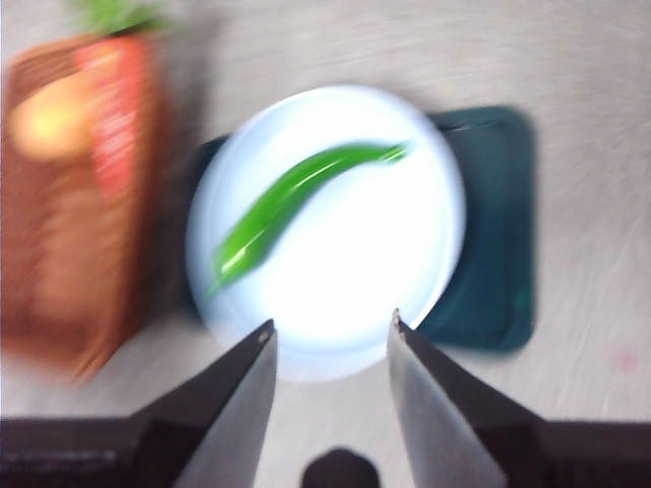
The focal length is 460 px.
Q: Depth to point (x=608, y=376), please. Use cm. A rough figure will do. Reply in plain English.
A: Somewhere near 25 cm.
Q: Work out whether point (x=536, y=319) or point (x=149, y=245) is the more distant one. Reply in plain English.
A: Probably point (x=149, y=245).
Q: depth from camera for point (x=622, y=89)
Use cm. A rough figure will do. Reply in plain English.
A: 27 cm.
